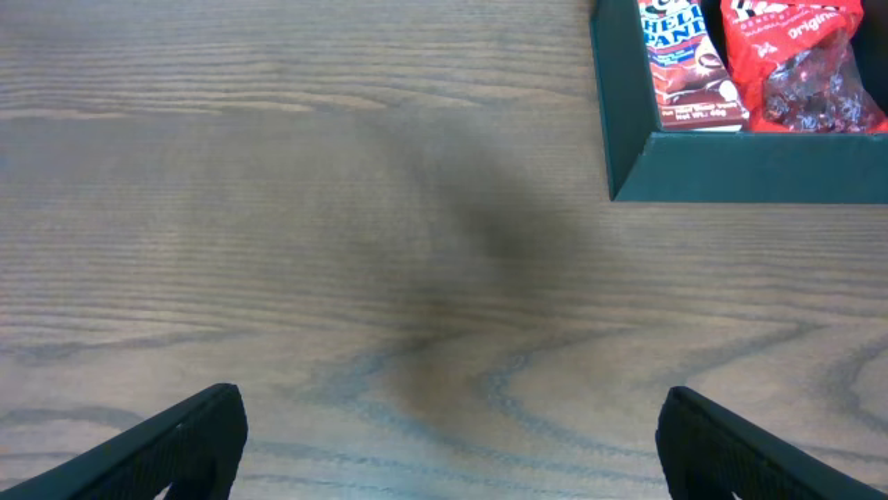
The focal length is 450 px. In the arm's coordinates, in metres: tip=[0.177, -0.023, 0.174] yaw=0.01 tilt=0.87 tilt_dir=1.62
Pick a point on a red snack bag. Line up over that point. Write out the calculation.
Red snack bag: at (791, 54)
Where the gripper would land: (456, 434)
Offset right in the picture ≈ 0.233 m
Offset up in the picture ≈ 0.247 m
Picture right, in the arm's axes = (cos(yaw), sin(yaw)) = (cos(0.01), sin(0.01)) = (1.000, 0.010)
Picture up, in the arm's axes = (-sin(yaw), cos(yaw)) = (-0.010, 1.000)
Move = offset right × picture right + offset up × picture up = 0.233 × (1.000, 0.010) + 0.247 × (-0.010, 1.000) = (0.231, 0.249) m
New position = tip + move = (0.177, -0.023) + (0.231, 0.249) = (0.408, 0.226) m
Distance to move = √(0.231² + 0.249²) = 0.340 m
Lined up already (within 0.02 m)? 0.340 ≥ 0.02, so no
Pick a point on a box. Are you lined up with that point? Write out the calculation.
Box: at (741, 167)
Where the gripper would land: (456, 434)
Offset right in the picture ≈ 0.173 m
Offset up in the picture ≈ 0.150 m
Picture right, in the arm's axes = (cos(yaw), sin(yaw)) = (cos(0.01), sin(0.01)) = (1.000, 0.010)
Picture up, in the arm's axes = (-sin(yaw), cos(yaw)) = (-0.010, 1.000)
Move = offset right × picture right + offset up × picture up = 0.173 × (1.000, 0.010) + 0.150 × (-0.010, 1.000) = (0.171, 0.152) m
New position = tip + move = (0.177, -0.023) + (0.171, 0.152) = (0.348, 0.129) m
Distance to move = √(0.171² + 0.152²) = 0.229 m
Lined up (within 0.02 m)? 0.229 ≥ 0.02, so no
